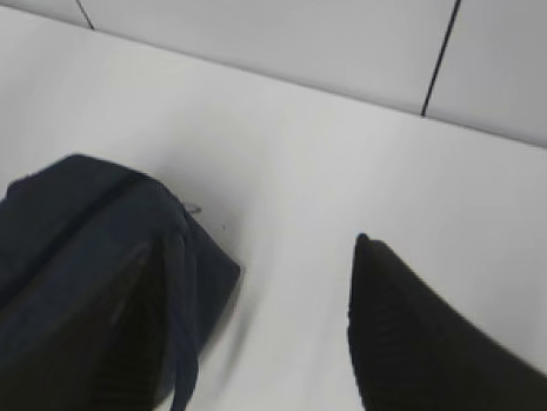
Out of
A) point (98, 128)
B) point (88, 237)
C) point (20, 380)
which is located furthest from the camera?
point (98, 128)

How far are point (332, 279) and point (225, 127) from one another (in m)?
0.20

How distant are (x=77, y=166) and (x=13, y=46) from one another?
380 millimetres

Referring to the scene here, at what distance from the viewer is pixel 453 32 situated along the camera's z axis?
0.49 m

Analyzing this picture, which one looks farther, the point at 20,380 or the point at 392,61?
the point at 392,61

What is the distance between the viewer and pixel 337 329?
1.747 ft

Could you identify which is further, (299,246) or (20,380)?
(299,246)

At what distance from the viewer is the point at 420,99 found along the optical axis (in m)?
0.59

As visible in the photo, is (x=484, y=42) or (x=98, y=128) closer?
(x=484, y=42)

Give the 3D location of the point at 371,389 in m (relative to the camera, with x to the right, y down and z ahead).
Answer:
(0.018, 0.033, 0.109)

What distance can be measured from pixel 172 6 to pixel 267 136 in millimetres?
173

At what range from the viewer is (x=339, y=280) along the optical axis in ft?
1.80

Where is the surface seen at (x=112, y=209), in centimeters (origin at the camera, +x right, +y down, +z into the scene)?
(-10.6, 0.2, 37.8)

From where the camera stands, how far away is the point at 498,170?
1.881 ft

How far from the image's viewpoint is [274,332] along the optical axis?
537 millimetres

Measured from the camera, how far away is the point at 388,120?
1.985 feet

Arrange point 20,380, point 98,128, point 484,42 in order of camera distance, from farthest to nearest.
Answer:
point 98,128, point 484,42, point 20,380

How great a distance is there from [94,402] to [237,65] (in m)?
0.62

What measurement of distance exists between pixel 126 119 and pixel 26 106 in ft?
0.40

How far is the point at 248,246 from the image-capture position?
568 mm

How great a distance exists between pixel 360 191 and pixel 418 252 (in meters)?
0.08

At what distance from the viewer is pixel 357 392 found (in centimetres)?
51.3

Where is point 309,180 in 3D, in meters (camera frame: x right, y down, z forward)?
(0.037, -0.025, 0.588)
